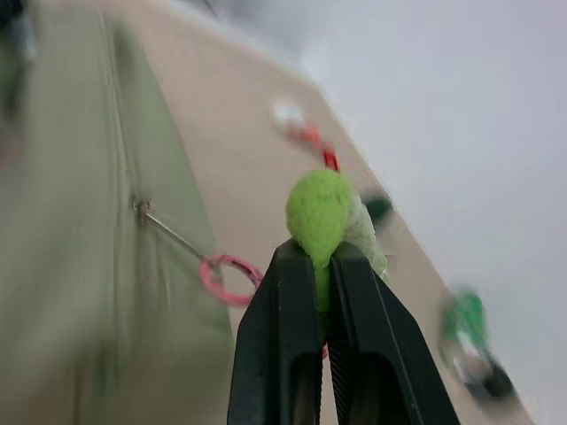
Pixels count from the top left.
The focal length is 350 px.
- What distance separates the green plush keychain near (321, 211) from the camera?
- That's 8.4 centimetres.
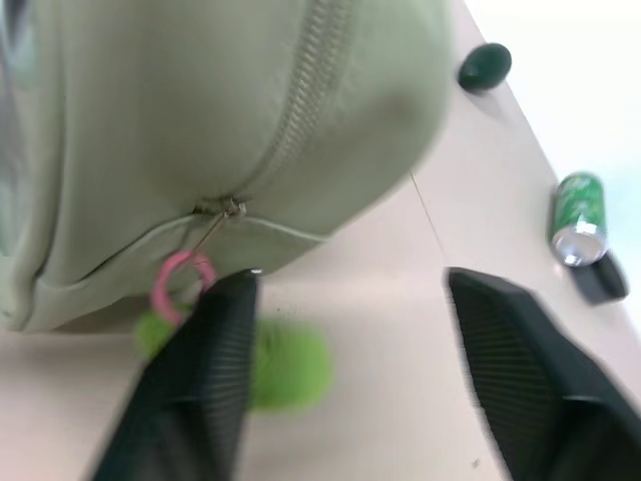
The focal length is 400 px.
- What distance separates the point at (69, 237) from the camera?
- That's 8.6 centimetres.
